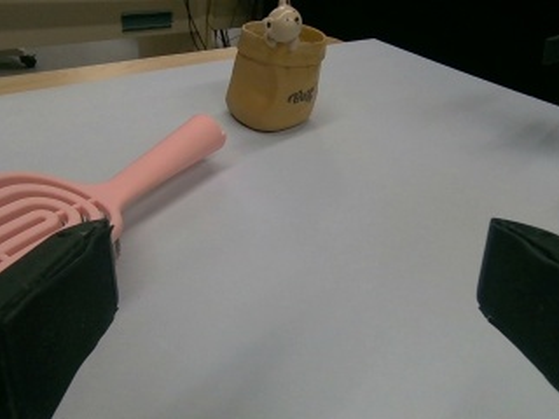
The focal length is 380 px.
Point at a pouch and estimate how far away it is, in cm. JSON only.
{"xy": [276, 77], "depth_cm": 31.1}
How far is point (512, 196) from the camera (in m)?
0.31
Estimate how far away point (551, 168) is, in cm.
35.9
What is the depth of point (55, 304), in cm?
6.5
